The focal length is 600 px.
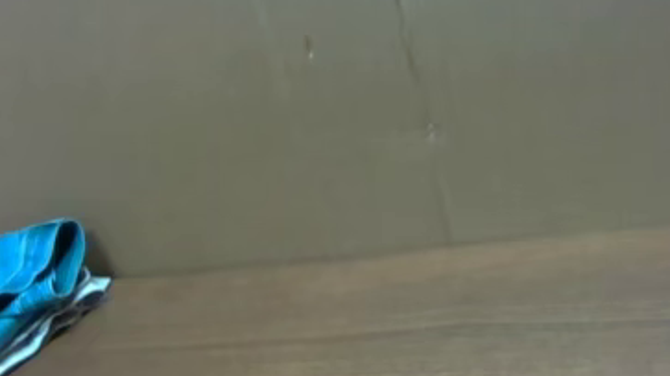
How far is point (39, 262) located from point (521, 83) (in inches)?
22.76

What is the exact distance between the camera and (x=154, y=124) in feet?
2.303

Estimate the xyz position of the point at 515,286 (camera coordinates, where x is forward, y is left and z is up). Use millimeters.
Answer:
(548, -169, -92)

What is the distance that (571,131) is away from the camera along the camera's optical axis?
0.573 metres

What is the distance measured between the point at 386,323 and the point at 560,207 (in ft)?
0.722

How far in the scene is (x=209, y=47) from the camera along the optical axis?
2.111 feet

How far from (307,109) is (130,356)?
0.313 meters

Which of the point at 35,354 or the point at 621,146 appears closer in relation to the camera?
the point at 621,146

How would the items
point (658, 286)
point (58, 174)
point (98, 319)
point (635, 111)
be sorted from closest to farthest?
point (658, 286) < point (635, 111) < point (98, 319) < point (58, 174)

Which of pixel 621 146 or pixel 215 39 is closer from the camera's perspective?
pixel 621 146

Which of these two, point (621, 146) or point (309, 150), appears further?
point (309, 150)

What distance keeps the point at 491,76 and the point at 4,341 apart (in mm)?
575

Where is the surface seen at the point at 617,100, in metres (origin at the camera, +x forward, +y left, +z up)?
(0.550, -0.264, 0.082)

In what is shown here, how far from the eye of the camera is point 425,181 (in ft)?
2.083

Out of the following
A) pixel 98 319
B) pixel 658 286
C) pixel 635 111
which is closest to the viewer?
pixel 658 286

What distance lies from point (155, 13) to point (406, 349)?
0.431 metres

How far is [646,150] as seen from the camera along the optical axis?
0.560 m

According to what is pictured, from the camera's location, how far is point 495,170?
609mm

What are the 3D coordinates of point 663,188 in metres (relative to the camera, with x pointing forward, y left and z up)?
(0.568, -0.321, -0.001)

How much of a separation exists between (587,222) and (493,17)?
0.748ft

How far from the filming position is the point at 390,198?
654 mm

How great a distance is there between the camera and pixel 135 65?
67.7 centimetres

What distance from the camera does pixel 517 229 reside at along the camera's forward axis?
0.627m
